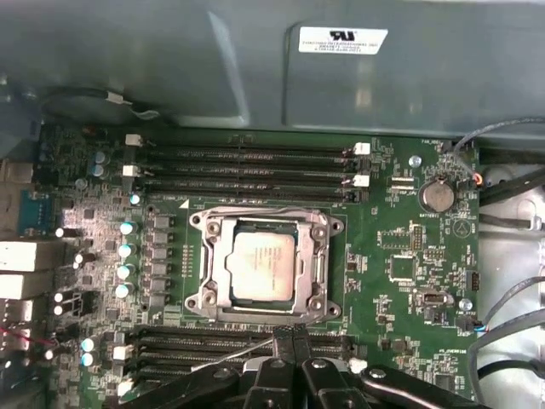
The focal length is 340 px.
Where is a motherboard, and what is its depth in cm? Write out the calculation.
Position in the image: (207, 238)
Edge pixels: (55, 267), (476, 267)
Apparent size = 476 - 55 = 421 px
True size ~ 28.2 cm
Depth = focal length * true size / apparent size = 340 * 28.2 / 421 = 22.8 cm
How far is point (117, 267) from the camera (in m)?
0.227
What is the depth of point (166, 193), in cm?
22.8
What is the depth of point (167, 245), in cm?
22.7
